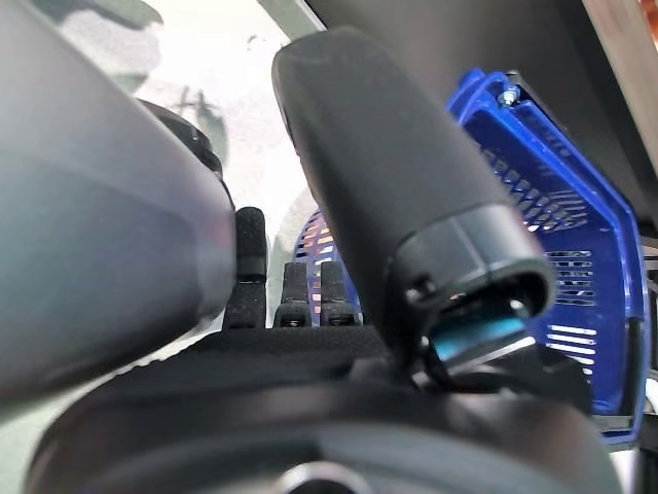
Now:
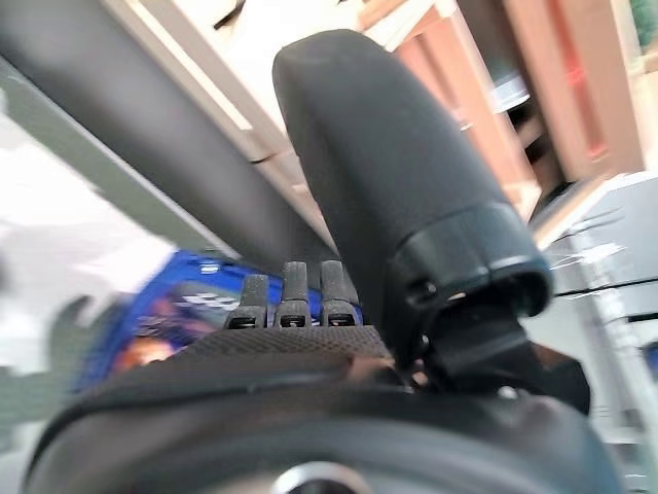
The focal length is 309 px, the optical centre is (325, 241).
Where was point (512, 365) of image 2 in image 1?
on the gripper
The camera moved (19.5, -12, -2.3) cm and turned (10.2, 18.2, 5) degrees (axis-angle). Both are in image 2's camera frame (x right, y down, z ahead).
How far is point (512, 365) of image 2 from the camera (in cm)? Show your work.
Match in image 1: it moves with the camera, so can't triangulate
Depth by eye ≈ 5.5 cm
